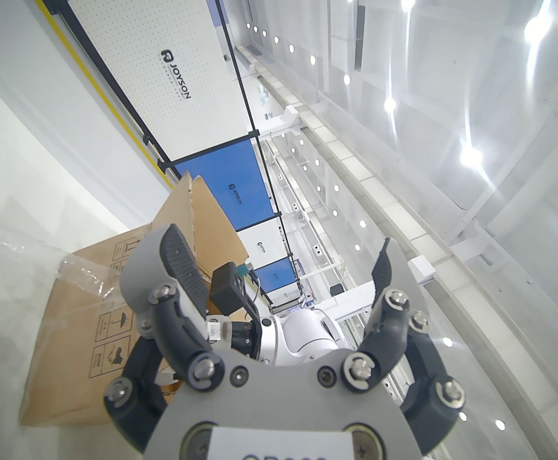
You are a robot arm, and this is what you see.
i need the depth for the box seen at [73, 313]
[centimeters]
~25 cm
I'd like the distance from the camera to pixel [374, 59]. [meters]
~5.40 m
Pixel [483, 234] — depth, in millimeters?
~4821 mm
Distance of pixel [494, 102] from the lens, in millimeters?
~3375 mm
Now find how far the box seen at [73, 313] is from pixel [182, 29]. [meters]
~2.18 m
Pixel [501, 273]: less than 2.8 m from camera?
No
